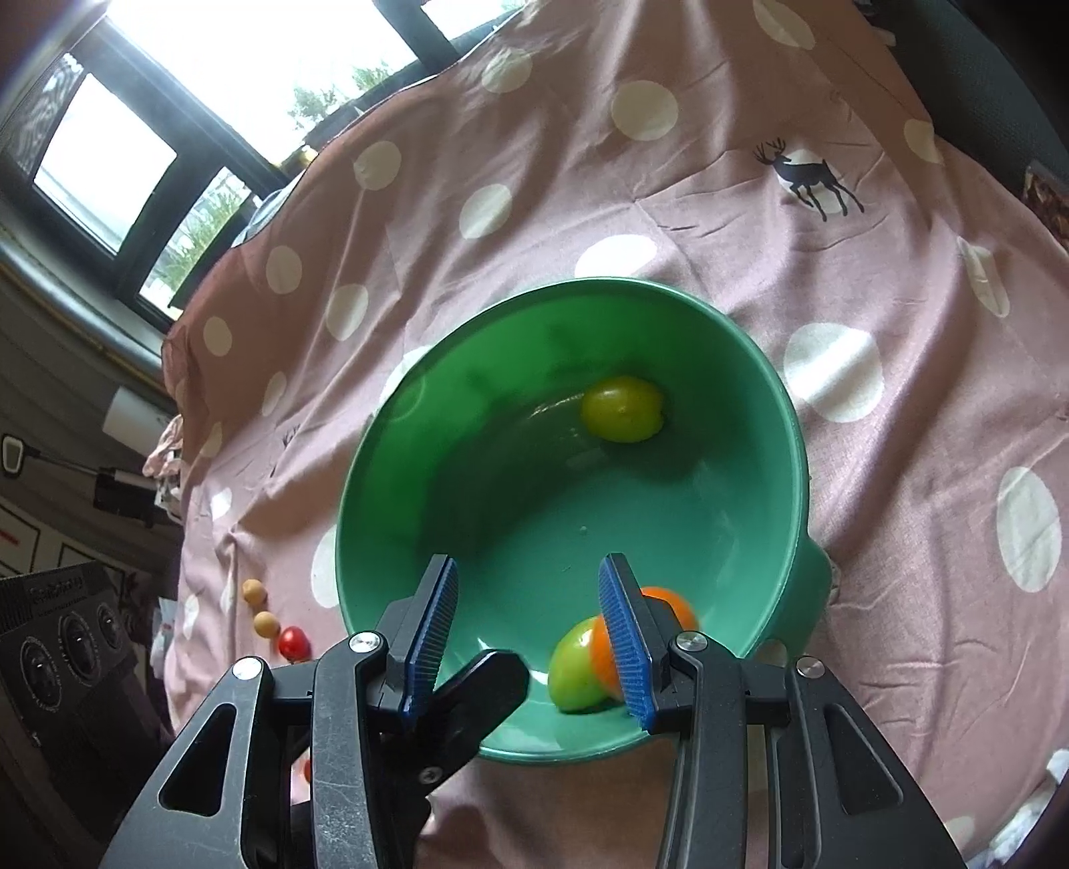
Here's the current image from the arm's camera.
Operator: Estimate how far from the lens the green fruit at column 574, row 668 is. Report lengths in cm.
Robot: Looks like 15.0cm.
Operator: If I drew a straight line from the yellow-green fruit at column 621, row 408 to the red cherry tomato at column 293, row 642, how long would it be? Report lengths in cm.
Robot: approx 29.6cm
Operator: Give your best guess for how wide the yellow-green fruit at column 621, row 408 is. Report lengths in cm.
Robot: Somewhere near 4.3cm.
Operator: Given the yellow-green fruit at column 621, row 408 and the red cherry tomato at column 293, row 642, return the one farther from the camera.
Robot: Looks like the red cherry tomato.
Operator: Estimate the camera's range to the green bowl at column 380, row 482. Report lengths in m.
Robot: I'd say 0.210m.
